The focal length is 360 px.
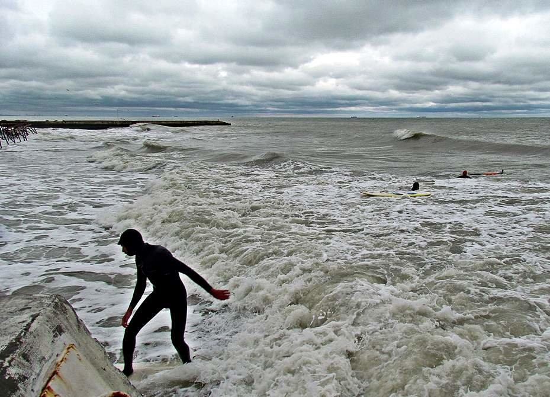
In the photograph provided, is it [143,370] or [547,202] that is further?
[547,202]

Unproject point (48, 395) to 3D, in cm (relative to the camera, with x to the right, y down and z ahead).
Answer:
(-146, 126, 232)

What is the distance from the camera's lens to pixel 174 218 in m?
10.6

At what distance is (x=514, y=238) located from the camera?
8492 millimetres

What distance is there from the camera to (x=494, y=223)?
9648 millimetres

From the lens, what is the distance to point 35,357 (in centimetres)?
246

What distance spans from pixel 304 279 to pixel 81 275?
4.64 metres

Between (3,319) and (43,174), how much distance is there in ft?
65.4

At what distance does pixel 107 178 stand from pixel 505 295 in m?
18.3

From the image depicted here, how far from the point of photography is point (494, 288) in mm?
6016

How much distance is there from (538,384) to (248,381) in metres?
3.16

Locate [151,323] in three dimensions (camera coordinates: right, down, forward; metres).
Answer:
(-2.01, 2.03, 5.91)

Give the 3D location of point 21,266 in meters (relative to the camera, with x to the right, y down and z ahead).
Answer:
(-5.48, 1.46, 7.81)

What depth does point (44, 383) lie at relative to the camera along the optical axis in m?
2.37

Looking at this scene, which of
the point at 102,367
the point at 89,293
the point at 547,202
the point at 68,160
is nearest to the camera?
the point at 102,367

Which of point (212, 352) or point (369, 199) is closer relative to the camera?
point (212, 352)

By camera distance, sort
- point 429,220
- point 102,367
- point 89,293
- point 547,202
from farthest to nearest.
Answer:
1. point 547,202
2. point 429,220
3. point 89,293
4. point 102,367

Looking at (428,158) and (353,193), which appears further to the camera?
(428,158)

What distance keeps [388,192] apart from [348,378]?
10.6 m

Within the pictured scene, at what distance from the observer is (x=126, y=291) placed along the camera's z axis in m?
6.91

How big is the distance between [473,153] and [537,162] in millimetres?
7125

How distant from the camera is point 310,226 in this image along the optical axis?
381 inches

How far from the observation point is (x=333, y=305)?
5574 millimetres
